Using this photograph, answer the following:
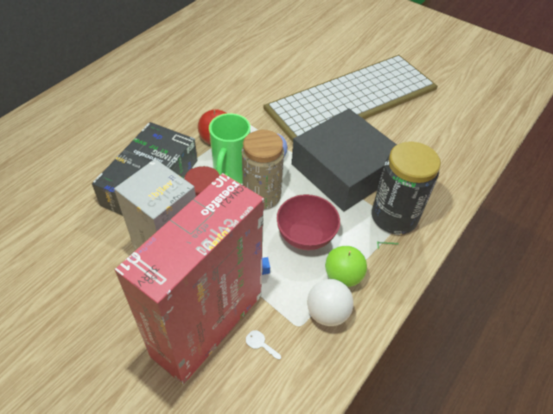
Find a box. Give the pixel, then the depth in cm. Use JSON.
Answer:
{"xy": [342, 158], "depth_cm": 86.9}

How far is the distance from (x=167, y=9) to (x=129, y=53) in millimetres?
171

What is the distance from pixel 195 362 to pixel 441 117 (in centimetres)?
70.0

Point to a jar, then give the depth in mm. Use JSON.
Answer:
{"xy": [263, 165], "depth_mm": 789}

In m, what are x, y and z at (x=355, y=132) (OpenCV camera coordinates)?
(0.141, -0.134, 0.910)

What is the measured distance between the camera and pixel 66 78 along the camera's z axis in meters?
1.085

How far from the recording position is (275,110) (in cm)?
102.0

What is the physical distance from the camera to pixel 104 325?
73.5cm

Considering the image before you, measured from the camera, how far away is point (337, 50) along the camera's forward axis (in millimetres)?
1183

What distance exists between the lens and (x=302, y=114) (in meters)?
1.014

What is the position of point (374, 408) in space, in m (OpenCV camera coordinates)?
(0.245, 0.505, 1.272)

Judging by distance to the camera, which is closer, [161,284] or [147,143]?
[161,284]

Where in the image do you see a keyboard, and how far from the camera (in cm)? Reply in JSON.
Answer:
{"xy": [352, 92], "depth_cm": 106.2}

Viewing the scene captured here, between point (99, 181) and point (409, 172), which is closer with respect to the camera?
point (409, 172)

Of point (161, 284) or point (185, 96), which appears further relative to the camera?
point (185, 96)

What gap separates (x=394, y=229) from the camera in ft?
2.759

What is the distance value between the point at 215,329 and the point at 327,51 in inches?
29.70

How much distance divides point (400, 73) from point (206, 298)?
0.738 m

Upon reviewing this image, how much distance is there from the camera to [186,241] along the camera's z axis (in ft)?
1.793

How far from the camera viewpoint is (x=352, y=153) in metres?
0.877
